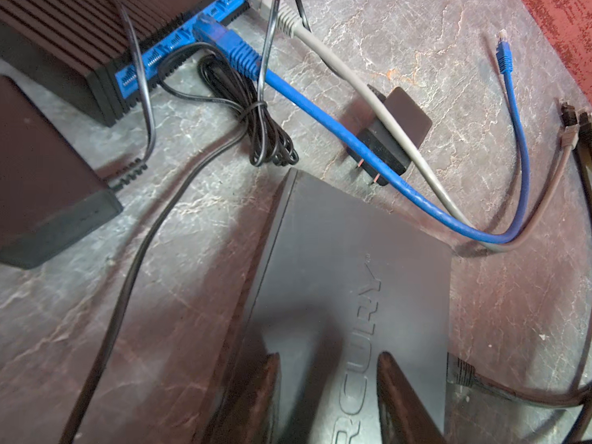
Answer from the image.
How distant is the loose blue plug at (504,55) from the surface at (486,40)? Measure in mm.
47 millimeters

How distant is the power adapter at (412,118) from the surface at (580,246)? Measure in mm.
242 millimeters

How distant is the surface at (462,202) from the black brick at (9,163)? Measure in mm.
243 millimeters

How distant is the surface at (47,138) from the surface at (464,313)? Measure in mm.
224 millimeters

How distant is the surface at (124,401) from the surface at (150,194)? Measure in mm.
76 millimeters

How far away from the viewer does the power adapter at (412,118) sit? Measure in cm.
16.6 centimeters

